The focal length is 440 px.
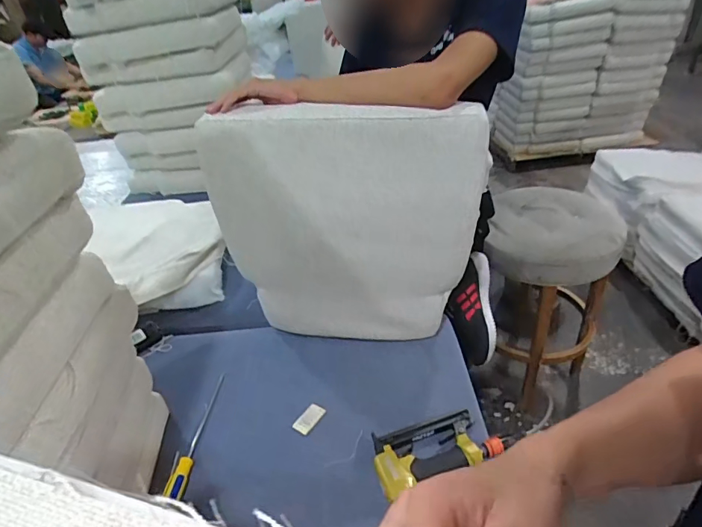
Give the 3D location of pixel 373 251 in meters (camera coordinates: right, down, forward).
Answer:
(0.043, -0.022, 0.849)

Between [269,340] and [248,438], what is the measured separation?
0.797 feet

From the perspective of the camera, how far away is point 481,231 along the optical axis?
108.9 centimetres

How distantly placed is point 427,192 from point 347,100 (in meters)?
0.213

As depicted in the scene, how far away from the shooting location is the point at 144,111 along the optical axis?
1.640 meters

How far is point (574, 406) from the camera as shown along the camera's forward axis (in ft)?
5.341

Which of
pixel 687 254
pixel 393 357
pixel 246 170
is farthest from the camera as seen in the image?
pixel 687 254

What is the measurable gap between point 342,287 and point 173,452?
0.428 m

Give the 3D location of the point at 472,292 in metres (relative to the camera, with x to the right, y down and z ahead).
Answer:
(0.283, 0.067, 1.034)

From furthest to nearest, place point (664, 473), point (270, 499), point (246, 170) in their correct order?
point (246, 170) → point (270, 499) → point (664, 473)

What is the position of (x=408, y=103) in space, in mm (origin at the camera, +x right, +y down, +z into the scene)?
(94, -261, 725)

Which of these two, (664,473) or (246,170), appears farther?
(246,170)

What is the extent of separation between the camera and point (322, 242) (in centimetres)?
84.7

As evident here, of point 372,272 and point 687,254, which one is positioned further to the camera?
point 687,254

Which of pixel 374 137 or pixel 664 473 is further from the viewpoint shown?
pixel 374 137

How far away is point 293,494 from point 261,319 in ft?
1.384

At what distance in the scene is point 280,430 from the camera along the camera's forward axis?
82.3cm

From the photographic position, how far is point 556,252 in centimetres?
126.8

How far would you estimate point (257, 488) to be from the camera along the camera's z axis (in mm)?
731

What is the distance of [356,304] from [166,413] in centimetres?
41.6

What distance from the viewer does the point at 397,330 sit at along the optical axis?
3.094 ft

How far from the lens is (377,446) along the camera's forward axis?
775 mm

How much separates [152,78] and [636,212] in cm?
205.5
